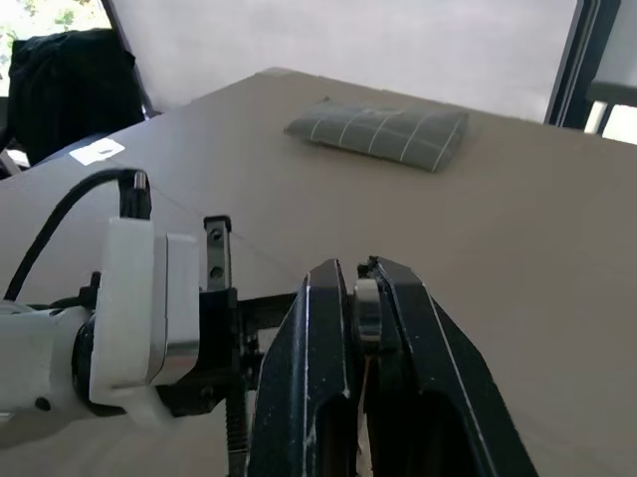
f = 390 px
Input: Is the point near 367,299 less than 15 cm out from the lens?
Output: Yep
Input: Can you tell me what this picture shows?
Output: A black robot gripper is held over a large plain tabletop, with a grey cushion-like item with white lines lying toward the far side and a dark draped shape at the upper left.
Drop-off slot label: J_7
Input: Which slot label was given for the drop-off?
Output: J_7
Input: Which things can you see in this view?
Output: Gripper, cable, table, grey cushion-like item, white paper-like piece, dark draped shape
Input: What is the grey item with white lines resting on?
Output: The tabletop
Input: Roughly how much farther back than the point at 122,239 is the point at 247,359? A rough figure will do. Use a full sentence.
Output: The point at 247,359 is more remote from the camera than the point at 122,239 by 5 cm.
